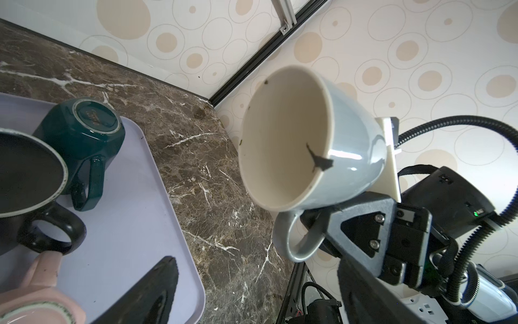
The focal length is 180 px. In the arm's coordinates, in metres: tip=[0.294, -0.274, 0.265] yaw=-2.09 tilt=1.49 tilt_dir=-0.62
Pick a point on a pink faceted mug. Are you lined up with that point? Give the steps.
Pink faceted mug: at (42, 299)
Going straight down, the gripper lands: below the picture
Gap right in the picture ≈ -0.054 m
Gap up in the picture ≈ 0.005 m
Picture right, in the arm's axes = (cos(yaw), sin(yaw)) = (cos(-2.09), sin(-2.09)) = (-0.496, -0.868)
Picture up, in the arm's axes = (-sin(yaw), cos(yaw)) = (0.868, -0.496)
Move = gap right × picture right + gap up × picture up = -0.054 × (-0.496, -0.868) + 0.005 × (0.868, -0.496) = (0.031, 0.044) m
Target = tip + move = (0.294, -0.274) + (0.031, 0.044) = (0.325, -0.230) m
Distance to move = √(0.031² + 0.044²) = 0.054 m
Lined up (within 0.02 m)? 0.054 ≥ 0.02, so no
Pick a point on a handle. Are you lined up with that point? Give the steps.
Handle: at (85, 203)
Going straight down, the gripper lands: below the picture
Gap right in the picture ≈ -0.077 m
Gap up in the picture ≈ 0.113 m
Picture right, in the arm's axes = (cos(yaw), sin(yaw)) = (cos(-2.09), sin(-2.09)) = (-0.496, -0.868)
Picture up, in the arm's axes = (-sin(yaw), cos(yaw)) = (0.868, -0.496)
Move = gap right × picture right + gap up × picture up = -0.077 × (-0.496, -0.868) + 0.113 × (0.868, -0.496) = (0.136, 0.011) m
Target = tip + move = (0.294, -0.274) + (0.136, 0.011) = (0.430, -0.263) m
Distance to move = √(0.136² + 0.011²) = 0.136 m
Lined up (within 0.02 m)? 0.136 ≥ 0.02, so no
